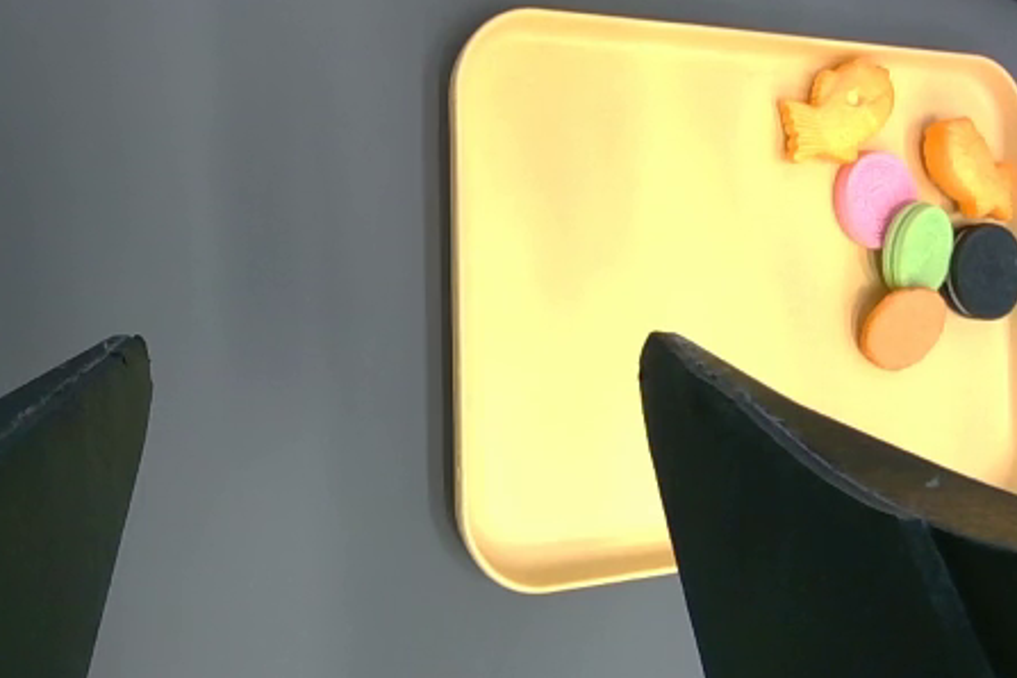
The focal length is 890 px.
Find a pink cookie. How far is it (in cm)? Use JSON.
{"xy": [872, 185], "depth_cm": 40.1}
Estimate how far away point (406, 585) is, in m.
0.327
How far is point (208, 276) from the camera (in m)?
0.307
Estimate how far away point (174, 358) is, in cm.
30.2
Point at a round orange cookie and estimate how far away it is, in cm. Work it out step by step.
Pixel: (904, 326)
Endpoints: (870, 361), (938, 293)
Apparent span = √((938 − 870)² + (361 − 293)²) = 96 px
Actual span ≈ 4.3 cm
Depth = focal length × actual span ÷ apparent span = 890 × 4.3 ÷ 96 = 39.9 cm
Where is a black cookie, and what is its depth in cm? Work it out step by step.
Pixel: (984, 280)
Endpoints: (975, 316), (998, 225)
Apparent span = √((998 − 975)² + (316 − 225)²) = 94 px
Actual span ≈ 4.5 cm
Depth = focal length × actual span ÷ apparent span = 890 × 4.5 ÷ 94 = 42.6 cm
